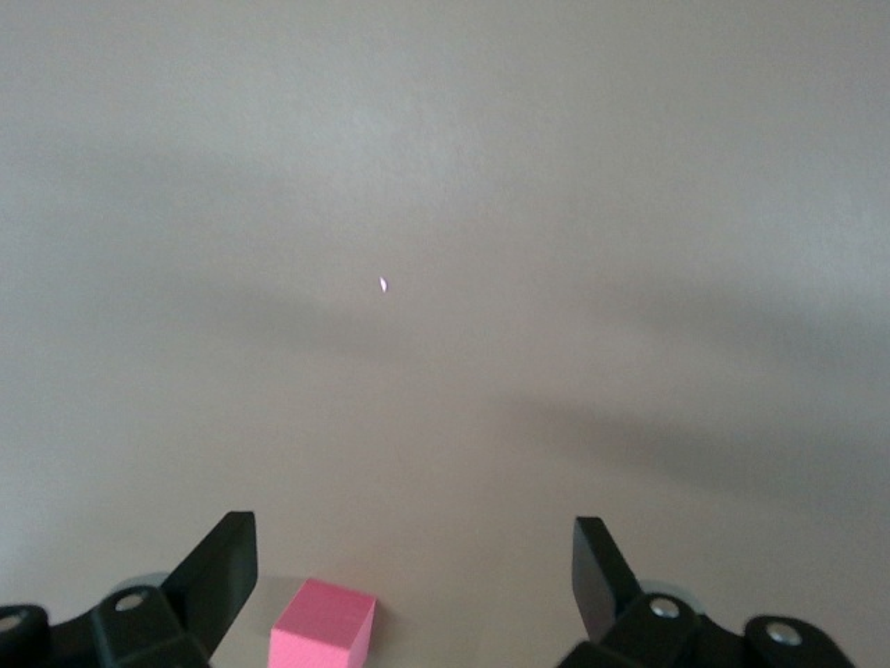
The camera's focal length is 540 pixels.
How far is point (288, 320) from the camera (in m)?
0.390
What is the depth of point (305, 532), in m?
0.429
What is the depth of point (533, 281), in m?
0.354
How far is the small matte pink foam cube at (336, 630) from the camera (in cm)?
41.2
